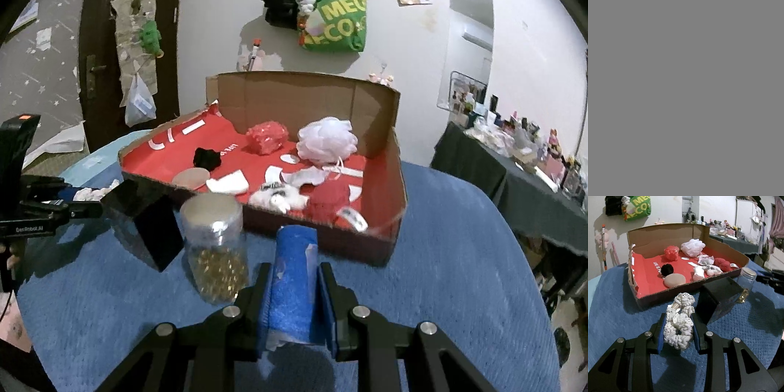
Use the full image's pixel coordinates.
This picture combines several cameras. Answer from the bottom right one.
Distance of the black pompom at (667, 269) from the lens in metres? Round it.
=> It's 0.23 meters away.
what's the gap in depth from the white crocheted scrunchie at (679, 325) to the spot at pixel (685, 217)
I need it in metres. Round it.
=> It's 2.80 meters farther away.
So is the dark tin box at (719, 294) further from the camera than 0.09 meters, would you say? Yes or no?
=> Yes
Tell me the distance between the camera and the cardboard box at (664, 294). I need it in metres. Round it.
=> 0.16 meters, roughly.
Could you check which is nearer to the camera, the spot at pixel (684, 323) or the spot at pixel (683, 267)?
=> The spot at pixel (684, 323) is nearer the lens.
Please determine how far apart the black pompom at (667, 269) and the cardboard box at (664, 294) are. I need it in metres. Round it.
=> Straight line: 0.10 meters.
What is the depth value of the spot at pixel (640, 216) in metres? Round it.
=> It's about 0.65 meters away.
